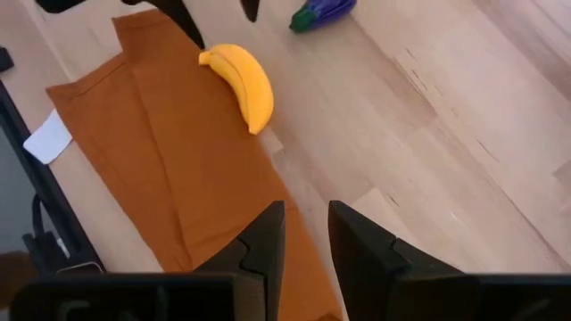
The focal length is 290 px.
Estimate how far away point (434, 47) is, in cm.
29.3
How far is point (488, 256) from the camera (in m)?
0.252
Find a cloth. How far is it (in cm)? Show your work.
Location: (149, 111)
Endpoints: (139, 229), (260, 146)
Span in pixels = √((260 − 139)² + (229 − 146)²) = 147 px
Real span ≈ 13.5 cm
Depth = focal length × real span / span in pixels = 290 × 13.5 / 147 = 26.6 cm
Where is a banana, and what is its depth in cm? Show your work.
Location: (228, 59)
Endpoints: (216, 45), (269, 118)
Span in pixels = √((269 − 216)² + (118 − 45)²) = 90 px
Real span ≈ 8.7 cm
Depth = focal length × real span / span in pixels = 290 × 8.7 / 90 = 28.0 cm
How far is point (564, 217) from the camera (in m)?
0.257
